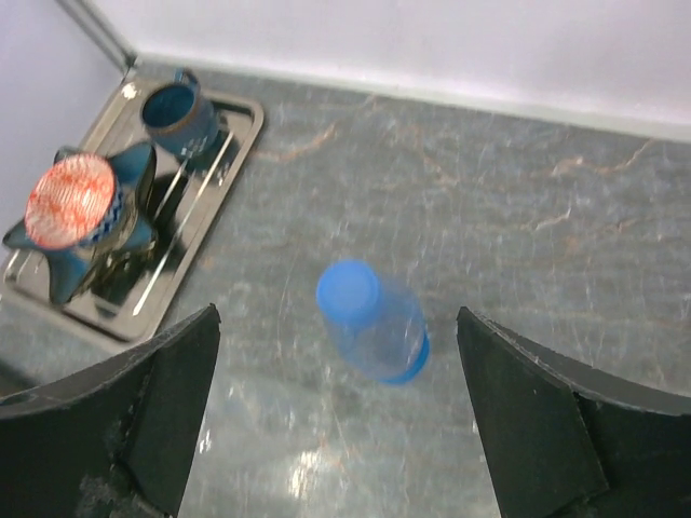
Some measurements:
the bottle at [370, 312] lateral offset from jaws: right 1.5 centimeters
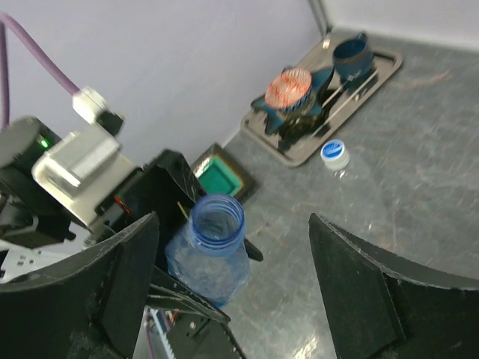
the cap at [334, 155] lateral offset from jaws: right 12.0 centimeters
